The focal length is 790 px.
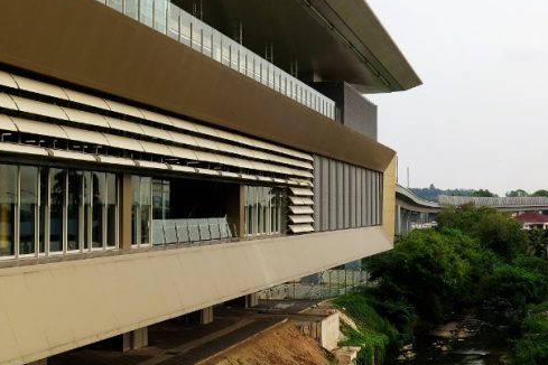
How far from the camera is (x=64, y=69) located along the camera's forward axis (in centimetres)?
1628

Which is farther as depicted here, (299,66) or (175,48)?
(299,66)

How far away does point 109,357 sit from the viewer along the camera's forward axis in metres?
22.9

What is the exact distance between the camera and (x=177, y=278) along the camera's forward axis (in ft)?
71.9

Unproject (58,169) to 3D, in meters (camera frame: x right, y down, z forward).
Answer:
(-4.99, -0.30, 18.25)

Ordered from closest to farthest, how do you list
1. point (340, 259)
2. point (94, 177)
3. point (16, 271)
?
point (16, 271)
point (94, 177)
point (340, 259)

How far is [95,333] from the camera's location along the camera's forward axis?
56.3 ft

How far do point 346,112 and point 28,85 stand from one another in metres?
29.0

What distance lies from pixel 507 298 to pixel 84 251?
47.1 m

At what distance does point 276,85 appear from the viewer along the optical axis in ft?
97.6

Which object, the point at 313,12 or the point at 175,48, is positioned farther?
the point at 313,12

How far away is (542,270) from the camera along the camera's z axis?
67416 millimetres

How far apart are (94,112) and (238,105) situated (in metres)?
8.52

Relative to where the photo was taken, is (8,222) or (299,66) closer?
(8,222)

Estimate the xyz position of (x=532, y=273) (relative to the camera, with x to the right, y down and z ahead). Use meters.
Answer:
(20.25, 7.14, 62.34)

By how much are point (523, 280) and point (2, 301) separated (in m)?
51.4

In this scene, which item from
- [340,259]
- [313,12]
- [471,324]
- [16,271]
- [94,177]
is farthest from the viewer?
[471,324]

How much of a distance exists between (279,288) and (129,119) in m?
24.3

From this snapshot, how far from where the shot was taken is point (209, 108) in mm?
23961

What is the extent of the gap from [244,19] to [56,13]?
1734cm

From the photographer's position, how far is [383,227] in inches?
2039

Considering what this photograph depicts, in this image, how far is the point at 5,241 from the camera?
16.1m

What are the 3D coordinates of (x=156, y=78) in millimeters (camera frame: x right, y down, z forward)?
(-2992, -2635, 20017)
